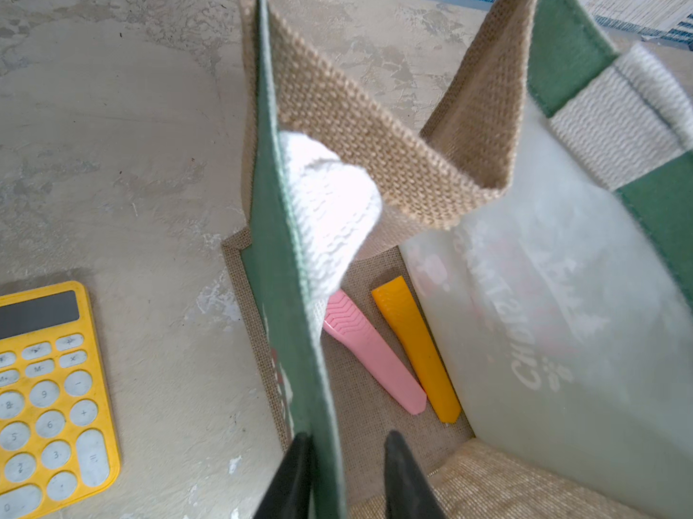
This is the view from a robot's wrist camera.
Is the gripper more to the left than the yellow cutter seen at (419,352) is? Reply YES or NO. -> YES
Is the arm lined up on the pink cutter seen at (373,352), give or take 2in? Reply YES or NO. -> NO
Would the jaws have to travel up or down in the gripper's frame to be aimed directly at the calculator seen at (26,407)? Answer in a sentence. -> In gripper coordinates, the vertical direction toward the calculator seen at (26,407) is down.
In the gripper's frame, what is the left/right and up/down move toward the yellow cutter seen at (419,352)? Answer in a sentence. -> Aligning the claw with the yellow cutter seen at (419,352) in the gripper's frame takes 2.6in to the right and 4.8in down.
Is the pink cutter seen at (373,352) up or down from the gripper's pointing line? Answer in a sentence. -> To aim directly at the pink cutter seen at (373,352), the end effector must shift, in its own frame, down.
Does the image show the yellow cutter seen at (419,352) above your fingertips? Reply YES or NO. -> YES.
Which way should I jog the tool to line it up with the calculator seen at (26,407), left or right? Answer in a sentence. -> From the hand's current position, the calculator seen at (26,407) is to the left.
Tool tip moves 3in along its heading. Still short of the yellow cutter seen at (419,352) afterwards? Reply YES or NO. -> YES
